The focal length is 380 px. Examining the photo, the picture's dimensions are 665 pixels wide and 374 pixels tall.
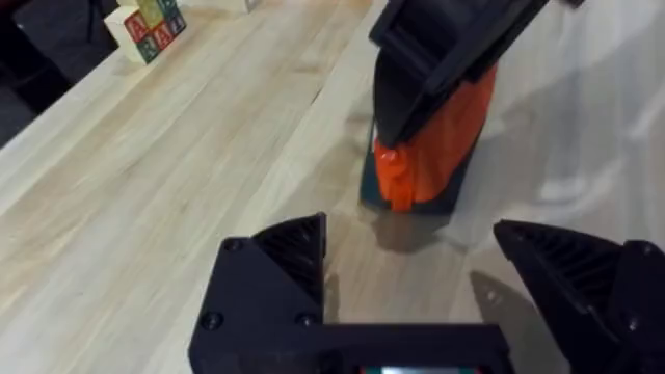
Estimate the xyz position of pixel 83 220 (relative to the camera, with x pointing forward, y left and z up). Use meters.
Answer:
(0.347, 0.226, -0.027)

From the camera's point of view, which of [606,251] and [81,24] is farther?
[81,24]

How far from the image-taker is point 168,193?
352 mm

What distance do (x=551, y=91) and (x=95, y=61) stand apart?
8.732ft

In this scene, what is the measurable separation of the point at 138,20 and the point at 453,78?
0.448 m

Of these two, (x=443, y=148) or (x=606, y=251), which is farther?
(x=443, y=148)

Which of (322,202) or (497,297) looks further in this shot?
(322,202)

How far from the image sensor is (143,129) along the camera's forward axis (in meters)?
0.414

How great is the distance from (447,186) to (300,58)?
25.9 cm

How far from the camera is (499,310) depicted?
0.249m

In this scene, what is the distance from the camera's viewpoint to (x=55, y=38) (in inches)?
101.12

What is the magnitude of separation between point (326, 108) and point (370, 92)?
0.161ft

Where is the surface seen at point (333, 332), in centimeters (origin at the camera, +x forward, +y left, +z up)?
(10.7, -0.1, -4.0)

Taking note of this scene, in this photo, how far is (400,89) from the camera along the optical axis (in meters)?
0.166

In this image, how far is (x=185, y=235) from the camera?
0.321 metres

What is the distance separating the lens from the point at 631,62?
0.368m

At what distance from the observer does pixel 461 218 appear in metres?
0.293

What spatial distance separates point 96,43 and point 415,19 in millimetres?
2926

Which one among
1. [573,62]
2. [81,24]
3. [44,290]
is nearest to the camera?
[44,290]

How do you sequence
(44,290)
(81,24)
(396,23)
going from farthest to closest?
(81,24) → (44,290) → (396,23)

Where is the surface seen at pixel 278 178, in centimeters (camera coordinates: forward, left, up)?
(34.4, 4.6, 1.2)

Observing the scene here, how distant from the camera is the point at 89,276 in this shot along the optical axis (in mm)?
309

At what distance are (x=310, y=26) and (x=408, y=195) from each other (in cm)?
32.2
